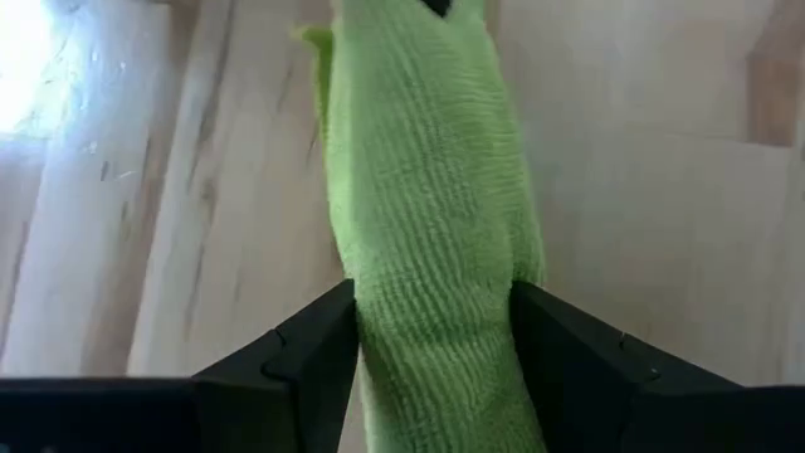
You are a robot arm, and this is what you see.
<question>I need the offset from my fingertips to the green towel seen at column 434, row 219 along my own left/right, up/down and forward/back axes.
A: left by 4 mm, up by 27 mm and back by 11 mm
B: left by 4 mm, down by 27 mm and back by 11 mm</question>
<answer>A</answer>
